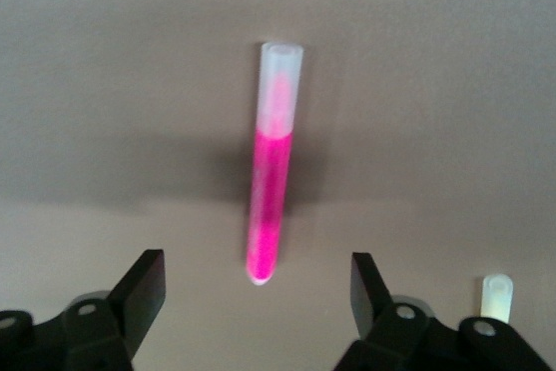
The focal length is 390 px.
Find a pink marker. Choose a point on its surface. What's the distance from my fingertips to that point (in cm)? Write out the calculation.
Where the fingertips would meet: at (256, 281), depth ≈ 16.4 cm
Pink marker: at (271, 181), depth ≈ 17.6 cm
Ahead = object depth - fingertip depth = 17.6 - 16.4 = 1.2 cm
Right of the fingertips ≈ 0.6 cm
Down from the fingertips ≈ -4.1 cm
Distance = √(ahead² + right² + down²) = √(1.2² + 0.6² + (-4.1)²) = 4.3 cm
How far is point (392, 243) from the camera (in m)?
0.210
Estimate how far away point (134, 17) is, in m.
0.145
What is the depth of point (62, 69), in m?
0.157
